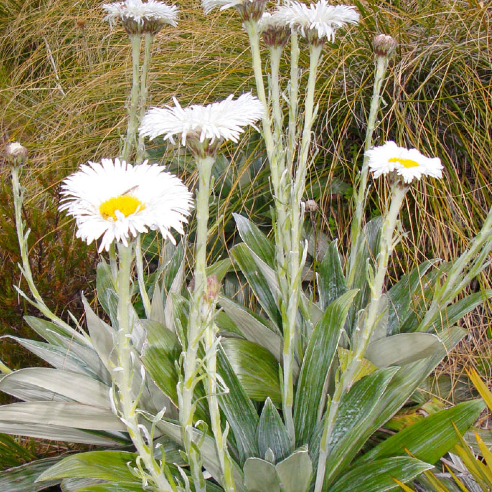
Not the pixel distance, the real one: how far is the white daisy flower at <124, 201> from the hairy flower stem at <197, 333>? Roughly is fine. Tell me briefly.

Roughly 4 inches.

How far into the scene is the white daisy flower at <124, 201>, counting from the camera? Roughly is fine. Answer in a sentence.

Its depth is about 18 inches.

What's your best estimate of how long the white daisy flower at <124, 201> is? Roughly is fine. Answer in a sentence.

It's about 3 inches long.

